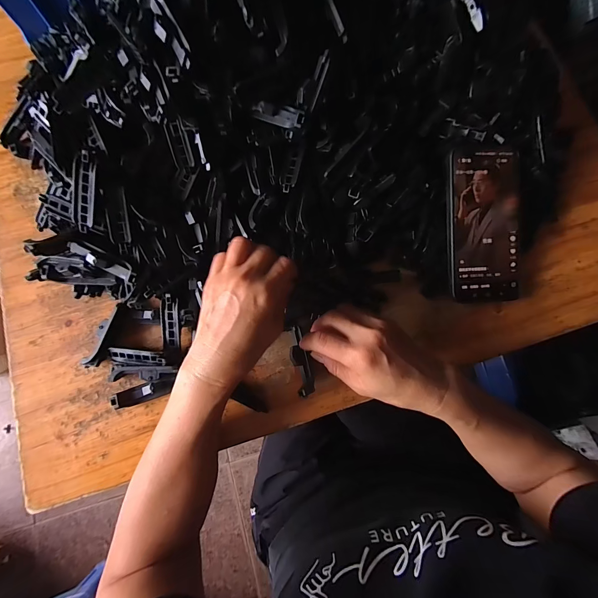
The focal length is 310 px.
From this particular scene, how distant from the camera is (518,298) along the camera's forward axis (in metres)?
0.34

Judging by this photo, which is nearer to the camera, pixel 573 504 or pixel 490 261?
pixel 573 504

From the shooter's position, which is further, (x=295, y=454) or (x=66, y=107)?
(x=295, y=454)

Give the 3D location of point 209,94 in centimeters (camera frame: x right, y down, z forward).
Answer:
(-7.7, -17.4, 26.2)

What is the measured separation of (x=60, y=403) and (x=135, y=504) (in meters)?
0.14

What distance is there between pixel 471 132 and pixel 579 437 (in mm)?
1081

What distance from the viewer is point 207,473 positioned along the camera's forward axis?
0.917ft

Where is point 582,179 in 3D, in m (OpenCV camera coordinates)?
(0.346, -0.145, 0.377)

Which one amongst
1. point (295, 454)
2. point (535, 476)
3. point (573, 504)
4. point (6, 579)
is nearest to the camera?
point (573, 504)

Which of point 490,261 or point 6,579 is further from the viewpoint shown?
point 6,579

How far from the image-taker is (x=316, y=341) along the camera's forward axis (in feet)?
0.89

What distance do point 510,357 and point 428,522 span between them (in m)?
0.47

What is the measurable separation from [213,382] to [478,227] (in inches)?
12.07

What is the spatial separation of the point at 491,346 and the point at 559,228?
17.0 centimetres

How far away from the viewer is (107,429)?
1.017 feet

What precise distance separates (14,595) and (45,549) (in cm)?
10.2

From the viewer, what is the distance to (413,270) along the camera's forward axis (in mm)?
343

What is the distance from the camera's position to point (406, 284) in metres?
0.34

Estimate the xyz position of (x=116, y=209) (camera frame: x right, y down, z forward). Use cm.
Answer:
(-17.2, -8.5, 29.0)

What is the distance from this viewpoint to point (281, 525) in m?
0.38

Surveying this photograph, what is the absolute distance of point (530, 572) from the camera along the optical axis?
0.19 m

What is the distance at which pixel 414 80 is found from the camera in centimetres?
30.5

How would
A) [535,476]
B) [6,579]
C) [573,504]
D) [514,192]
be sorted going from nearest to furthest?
[573,504]
[535,476]
[514,192]
[6,579]
